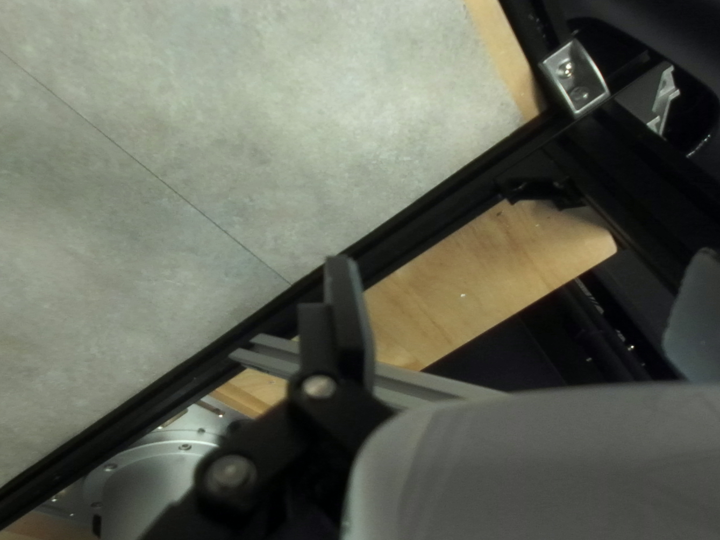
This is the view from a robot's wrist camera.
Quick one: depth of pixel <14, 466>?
0.391 m
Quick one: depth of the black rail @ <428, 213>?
0.321 m
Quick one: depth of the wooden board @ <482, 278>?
0.389 m
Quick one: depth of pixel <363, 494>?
0.073 m
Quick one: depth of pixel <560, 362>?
0.534 m
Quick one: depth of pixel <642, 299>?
0.518 m
